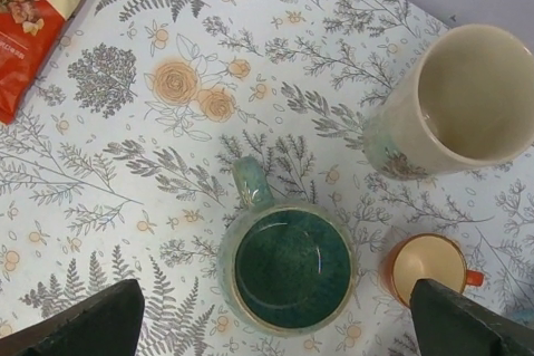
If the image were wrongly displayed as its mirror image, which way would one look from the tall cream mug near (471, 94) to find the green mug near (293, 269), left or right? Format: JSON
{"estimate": "right"}
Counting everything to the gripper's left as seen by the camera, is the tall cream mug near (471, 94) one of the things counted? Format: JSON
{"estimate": "no"}
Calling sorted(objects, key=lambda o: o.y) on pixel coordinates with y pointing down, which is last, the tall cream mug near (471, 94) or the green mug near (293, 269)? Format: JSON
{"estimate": "the green mug"}
